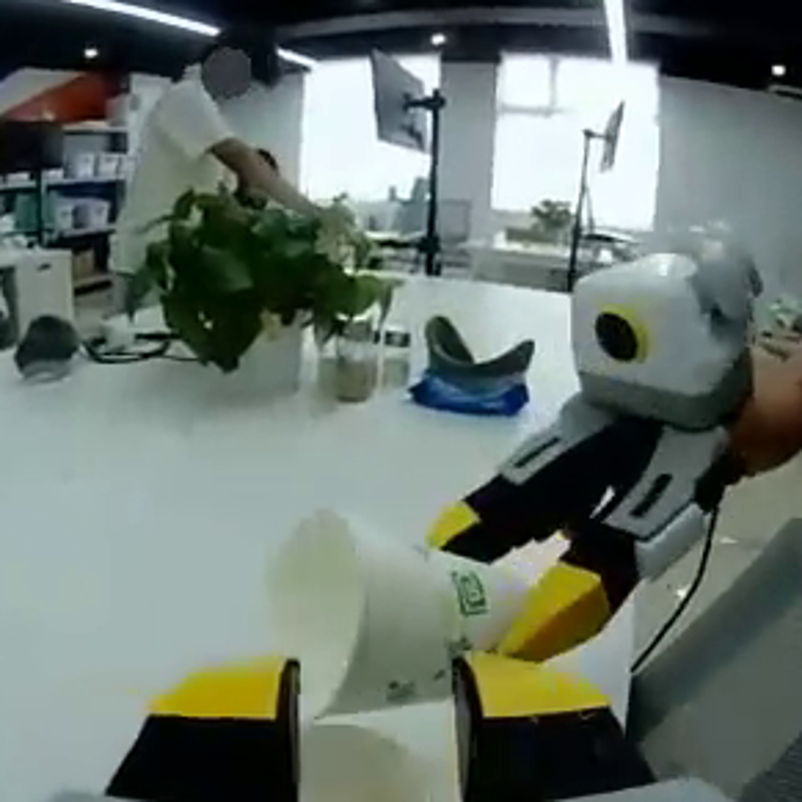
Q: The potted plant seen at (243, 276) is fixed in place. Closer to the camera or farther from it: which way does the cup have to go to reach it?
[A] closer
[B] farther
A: B
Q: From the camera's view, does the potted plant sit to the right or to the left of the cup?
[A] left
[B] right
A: A
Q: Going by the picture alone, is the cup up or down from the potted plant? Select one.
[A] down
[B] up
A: A
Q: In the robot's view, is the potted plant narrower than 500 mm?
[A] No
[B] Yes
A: B
